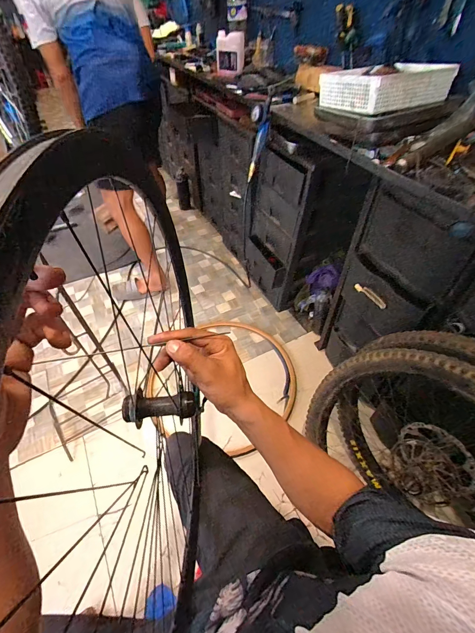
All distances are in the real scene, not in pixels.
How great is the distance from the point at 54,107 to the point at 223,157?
0.788 metres

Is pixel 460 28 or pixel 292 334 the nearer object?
pixel 460 28

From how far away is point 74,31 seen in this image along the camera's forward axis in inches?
43.77

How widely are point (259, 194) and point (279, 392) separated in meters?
0.906

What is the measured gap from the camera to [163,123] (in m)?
2.384

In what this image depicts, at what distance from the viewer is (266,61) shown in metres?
1.595

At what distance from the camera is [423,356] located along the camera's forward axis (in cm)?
73.1

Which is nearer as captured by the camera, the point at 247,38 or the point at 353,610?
the point at 353,610

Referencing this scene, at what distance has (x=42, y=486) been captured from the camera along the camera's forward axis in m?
1.138

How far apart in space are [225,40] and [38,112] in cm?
90.1

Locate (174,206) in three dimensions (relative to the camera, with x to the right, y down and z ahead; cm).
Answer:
(-48.5, -84.2, 235.2)

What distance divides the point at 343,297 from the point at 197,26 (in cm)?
212.9

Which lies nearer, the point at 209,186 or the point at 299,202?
the point at 299,202

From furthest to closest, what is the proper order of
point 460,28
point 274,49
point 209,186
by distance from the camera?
point 209,186 > point 274,49 > point 460,28

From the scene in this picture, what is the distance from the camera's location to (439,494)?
32.55 inches

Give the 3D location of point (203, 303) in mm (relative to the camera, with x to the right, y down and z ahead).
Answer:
(-190, -70, 1714)

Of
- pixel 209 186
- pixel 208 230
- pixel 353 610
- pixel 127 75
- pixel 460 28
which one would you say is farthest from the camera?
pixel 208 230

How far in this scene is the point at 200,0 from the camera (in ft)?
6.309

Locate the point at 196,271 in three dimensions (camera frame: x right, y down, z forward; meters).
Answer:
(-0.269, -0.293, 2.017)

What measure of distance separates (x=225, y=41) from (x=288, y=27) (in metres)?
0.303

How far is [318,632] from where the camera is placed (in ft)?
0.720

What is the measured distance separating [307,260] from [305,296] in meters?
0.201

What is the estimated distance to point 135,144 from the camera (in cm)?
138.0
